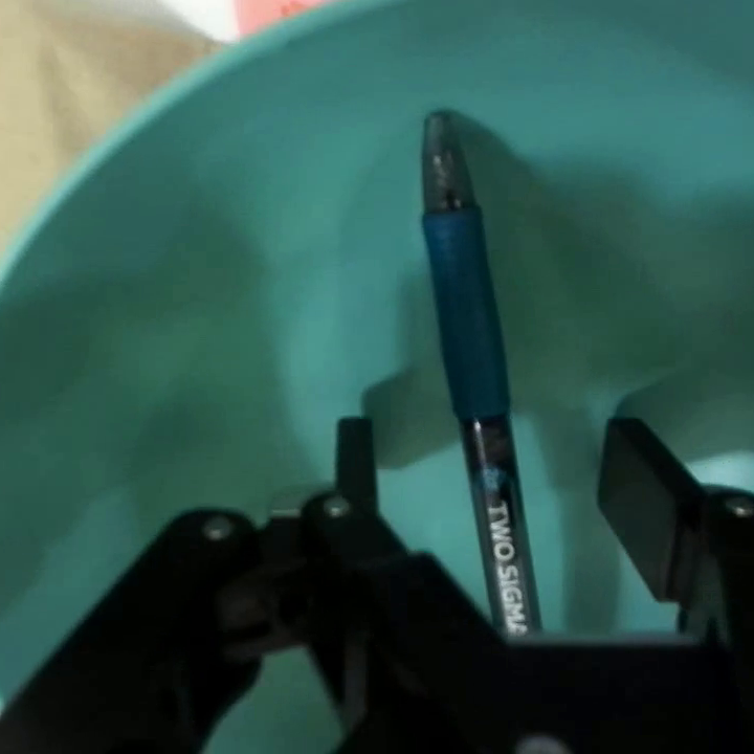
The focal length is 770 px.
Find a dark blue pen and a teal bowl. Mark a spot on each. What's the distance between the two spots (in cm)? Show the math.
Dark blue pen: pixel (453, 226), depth ~ 13.6 cm
Teal bowl: pixel (738, 158), depth ~ 12.0 cm
Offset in the image plane ~ 4.3 cm
Depth offset = 13.6 - 12.0 = 1.6 cm
Distance = sqrt(offset in the image plane**2 + depth offset**2) = sqrt(4.3**2 + 1.6**2) = 4.6 cm
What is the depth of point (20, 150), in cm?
14.8
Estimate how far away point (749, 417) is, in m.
0.161
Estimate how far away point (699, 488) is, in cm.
13.2
